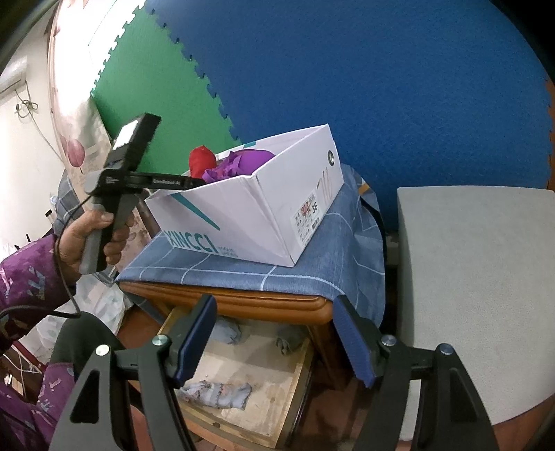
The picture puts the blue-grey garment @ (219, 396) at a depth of 12.8 inches.
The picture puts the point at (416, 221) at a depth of 10.9 inches.
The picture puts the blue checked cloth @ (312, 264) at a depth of 9.3 inches.
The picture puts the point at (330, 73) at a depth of 14.2 inches.
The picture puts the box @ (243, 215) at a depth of 9.0 inches.
